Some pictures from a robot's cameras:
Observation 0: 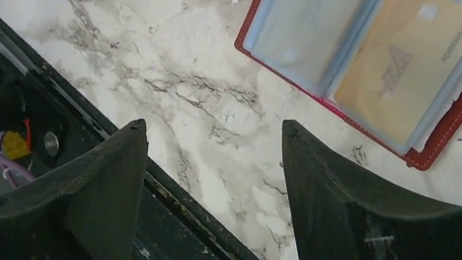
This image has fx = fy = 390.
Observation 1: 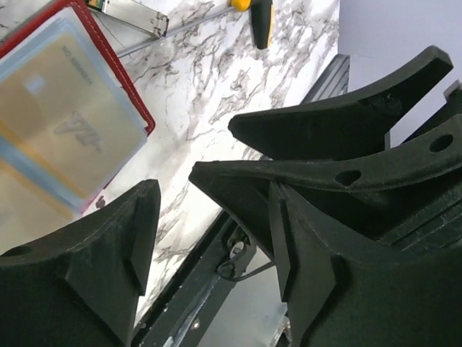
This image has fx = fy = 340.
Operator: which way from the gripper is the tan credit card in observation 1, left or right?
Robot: left
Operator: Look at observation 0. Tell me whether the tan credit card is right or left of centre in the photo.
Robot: right
